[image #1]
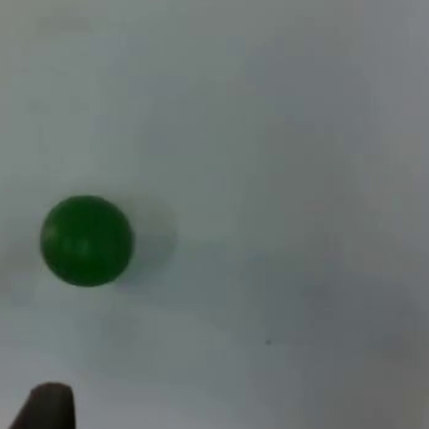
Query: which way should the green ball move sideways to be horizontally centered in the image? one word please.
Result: Right
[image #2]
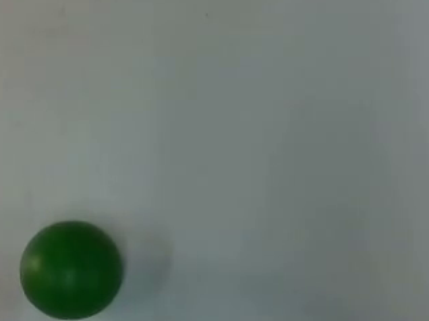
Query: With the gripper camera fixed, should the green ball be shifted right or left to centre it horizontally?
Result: Right
